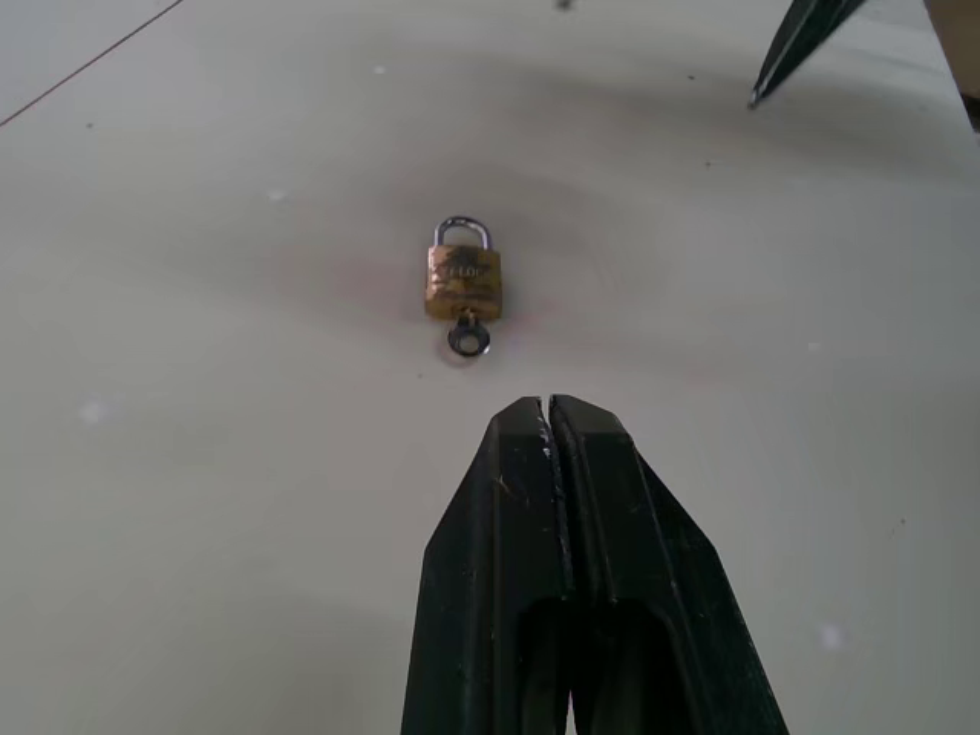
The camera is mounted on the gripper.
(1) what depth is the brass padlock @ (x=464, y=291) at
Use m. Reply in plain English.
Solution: The brass padlock @ (x=464, y=291) sits 0.176 metres from the camera.
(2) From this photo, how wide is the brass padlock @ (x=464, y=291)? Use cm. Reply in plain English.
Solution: To fit around the brass padlock @ (x=464, y=291), the fingers should spread 2.2 centimetres.
